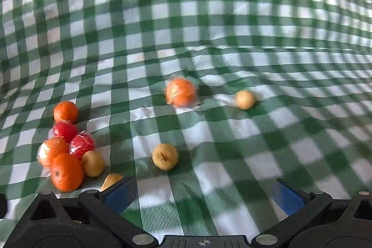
1. Determine whether the wrapped orange fruit @ (180, 92) is wider than 9 cm. Return a boolean.
False
2. Determine whether the yellow fruit @ (165, 157) is wider than 3.8 cm. Return a boolean.
False
3. Which lies at a shorter distance from the camera: the yellow fruit @ (165, 157) or the wrapped orange fruit @ (180, 92)?
The yellow fruit
